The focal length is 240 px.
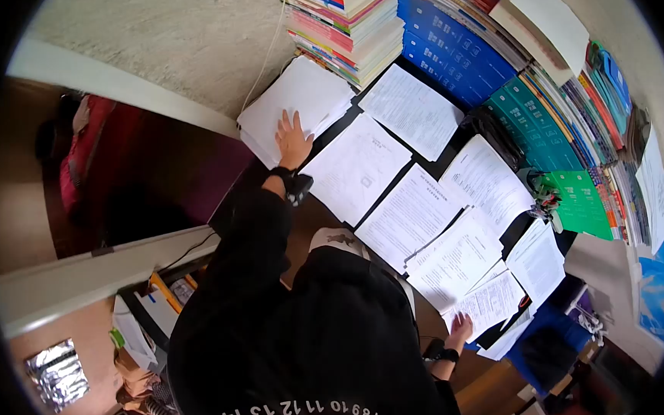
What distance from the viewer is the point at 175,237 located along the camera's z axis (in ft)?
3.277

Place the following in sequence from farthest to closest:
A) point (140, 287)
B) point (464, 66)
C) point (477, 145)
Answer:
point (140, 287)
point (477, 145)
point (464, 66)

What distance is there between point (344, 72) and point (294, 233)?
0.685m

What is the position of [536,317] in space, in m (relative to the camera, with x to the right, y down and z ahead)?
(1.136, 0.622, 0.816)

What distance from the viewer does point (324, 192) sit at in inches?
28.91

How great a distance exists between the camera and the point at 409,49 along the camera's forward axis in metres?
0.591

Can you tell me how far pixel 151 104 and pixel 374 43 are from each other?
2.009 feet

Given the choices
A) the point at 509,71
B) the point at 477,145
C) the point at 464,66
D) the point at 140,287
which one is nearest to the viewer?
the point at 509,71

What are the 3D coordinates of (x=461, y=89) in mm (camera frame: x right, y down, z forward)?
(398, -363, 575)

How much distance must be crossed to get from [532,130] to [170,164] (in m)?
1.735

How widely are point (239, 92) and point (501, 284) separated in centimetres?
110.8

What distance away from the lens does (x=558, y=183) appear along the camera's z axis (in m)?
0.462

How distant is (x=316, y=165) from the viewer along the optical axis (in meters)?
0.733

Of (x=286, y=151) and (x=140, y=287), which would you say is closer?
(x=286, y=151)

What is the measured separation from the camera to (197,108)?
57.3 cm

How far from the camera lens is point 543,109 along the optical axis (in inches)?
13.41

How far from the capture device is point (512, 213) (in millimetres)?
619

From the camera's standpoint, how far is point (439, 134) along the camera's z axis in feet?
2.180

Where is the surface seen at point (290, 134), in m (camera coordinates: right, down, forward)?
(-0.106, -0.186, 0.577)

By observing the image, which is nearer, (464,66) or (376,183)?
(464,66)

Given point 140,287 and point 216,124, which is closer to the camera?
point 216,124

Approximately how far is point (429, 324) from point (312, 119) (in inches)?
51.97

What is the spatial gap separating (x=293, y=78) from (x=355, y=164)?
13.58 inches
